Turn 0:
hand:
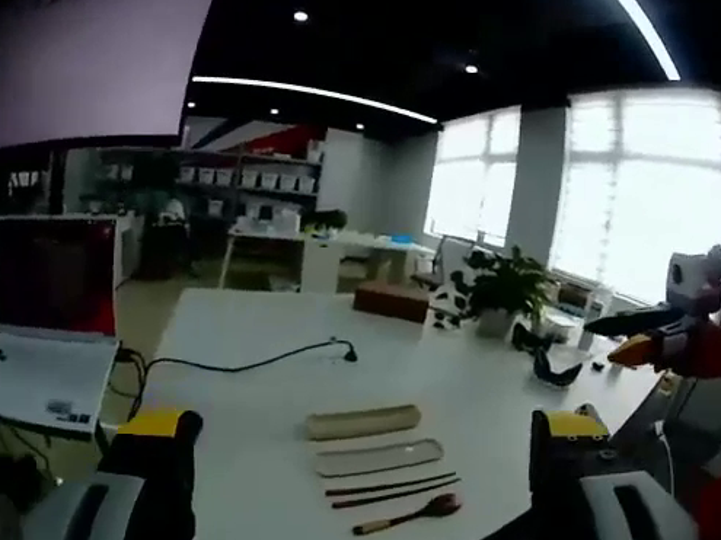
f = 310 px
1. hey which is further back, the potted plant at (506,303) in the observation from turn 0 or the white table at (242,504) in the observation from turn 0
It would be the potted plant.
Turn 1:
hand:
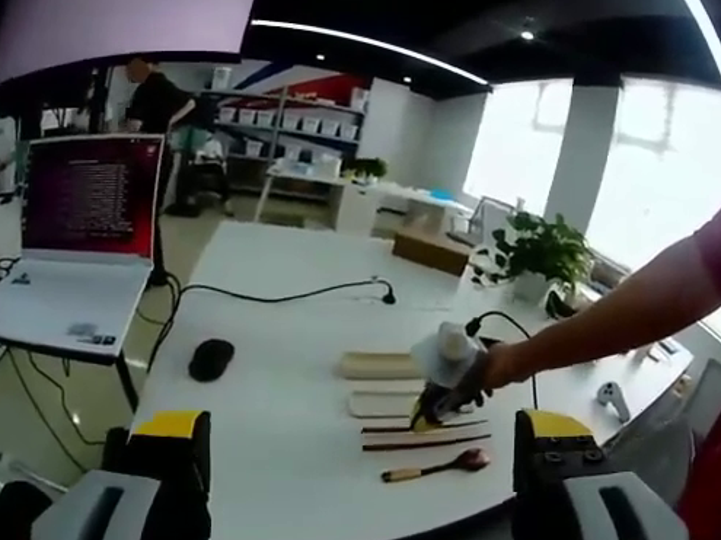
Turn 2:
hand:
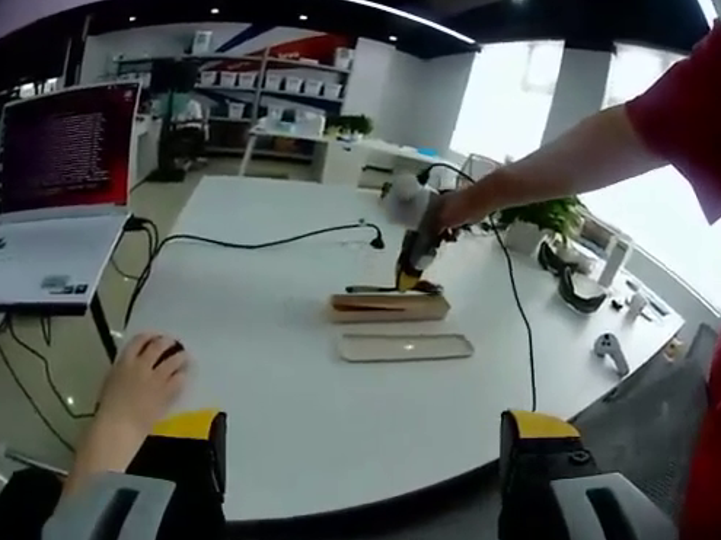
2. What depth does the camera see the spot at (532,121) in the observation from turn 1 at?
It's roughly 3.217 m from the lens.
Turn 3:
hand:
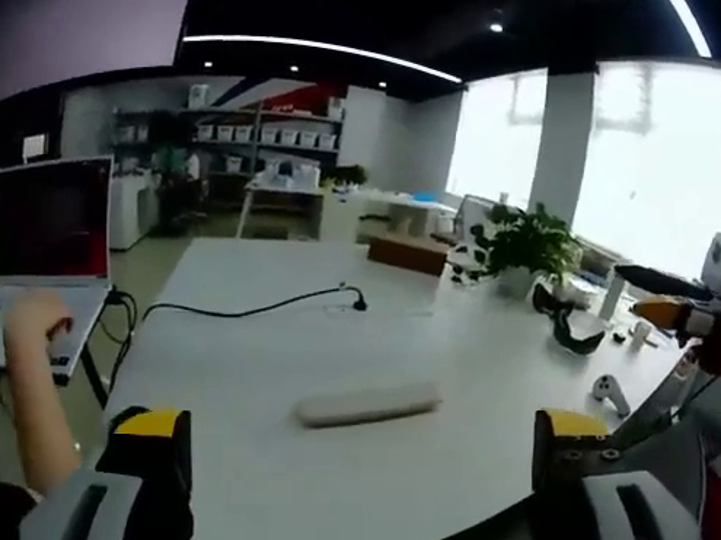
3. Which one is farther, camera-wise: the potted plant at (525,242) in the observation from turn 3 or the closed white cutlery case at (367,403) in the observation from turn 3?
It's the potted plant.
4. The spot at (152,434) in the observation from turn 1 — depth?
The spot at (152,434) in the observation from turn 1 sits about 0.075 m away.
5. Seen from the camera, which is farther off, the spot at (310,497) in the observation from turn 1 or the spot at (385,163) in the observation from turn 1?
The spot at (385,163) in the observation from turn 1 is deeper.
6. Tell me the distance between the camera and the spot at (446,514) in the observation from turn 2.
Close to 0.264 m.
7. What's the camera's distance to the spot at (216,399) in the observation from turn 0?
Its depth is about 0.561 m.
